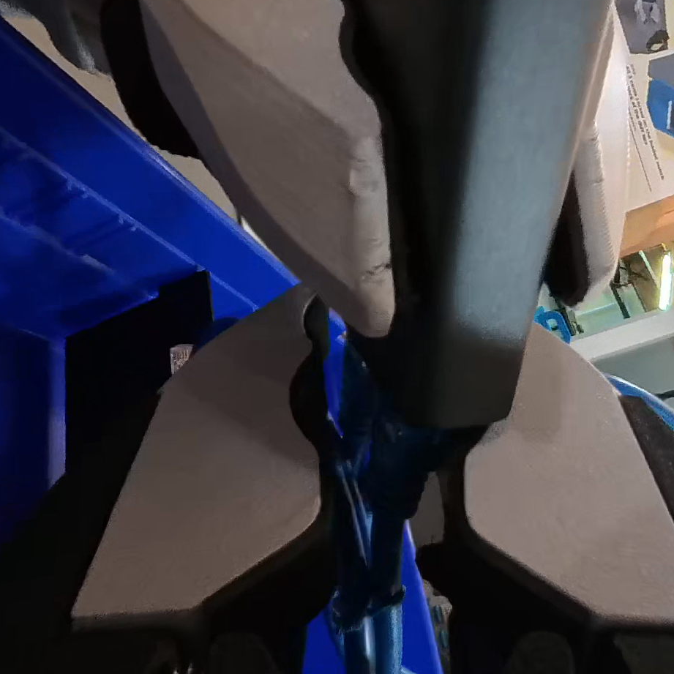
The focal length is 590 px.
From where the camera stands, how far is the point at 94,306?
0.262 m

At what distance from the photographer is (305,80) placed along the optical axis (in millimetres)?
68

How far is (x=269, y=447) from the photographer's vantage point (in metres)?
0.086

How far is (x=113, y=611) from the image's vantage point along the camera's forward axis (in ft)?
0.220
